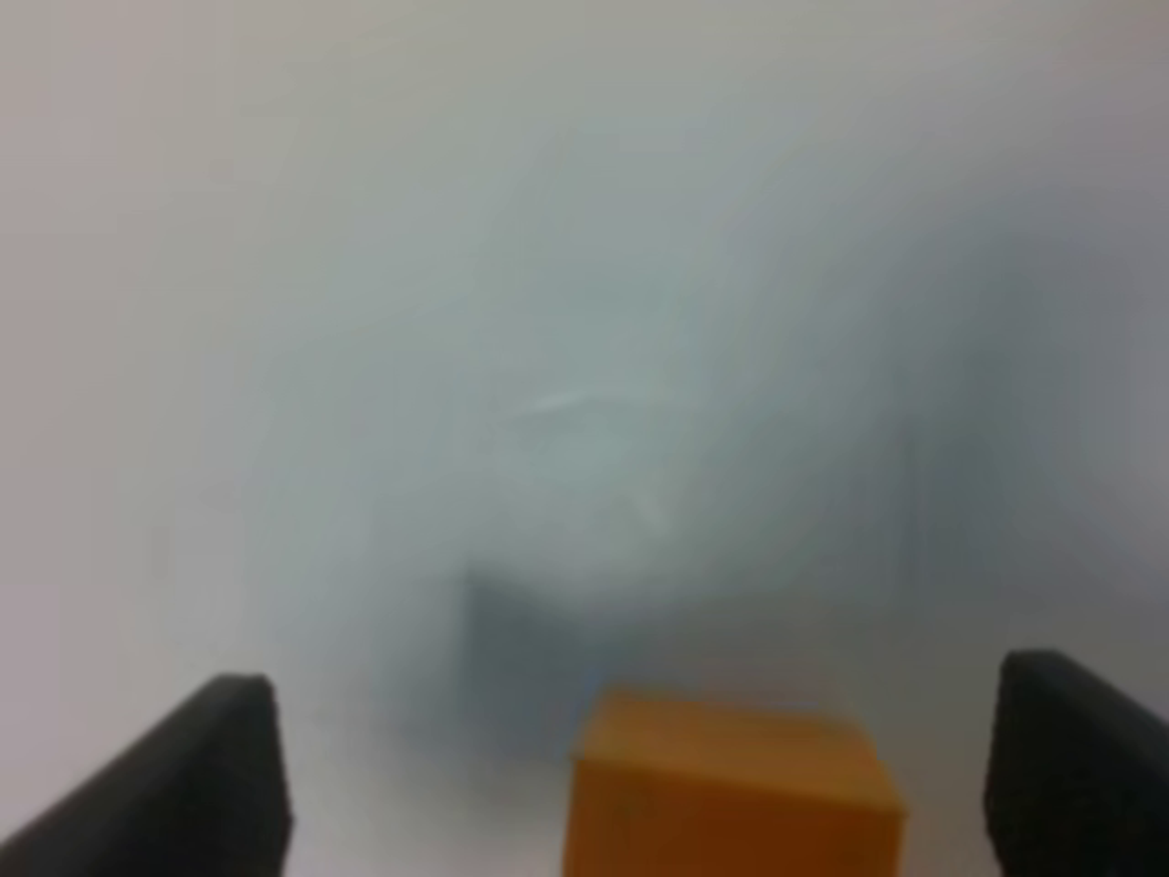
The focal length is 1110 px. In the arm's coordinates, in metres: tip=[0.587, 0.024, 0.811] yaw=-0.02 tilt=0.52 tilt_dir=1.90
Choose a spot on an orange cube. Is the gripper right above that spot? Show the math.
Orange cube: at (687, 790)
Spot straight below the gripper: (659, 662)
Gap right in the image ~ 0.007 m
Gap up in the image ~ -0.011 m
Image right, in the arm's axes = (cos(yaw), sin(yaw)) = (cos(-0.02), sin(-0.02)) = (1.000, -0.020)
Image up, in the arm's axes = (-sin(yaw), cos(yaw)) = (0.020, 1.000)
Move = gap right * image right + gap up * image up = 0.007 * (1.000, -0.020) + (-0.011) * (0.020, 1.000) = (0.007, -0.011) m
Target = tip + move = (0.587, 0.024) + (0.007, -0.011) = (0.594, 0.013) m
Length of the move = sqrt(0.007**2 + (-0.011)**2) = 0.013 m
Lined up (within 0.02 m)? 0.013 < 0.02, so yes
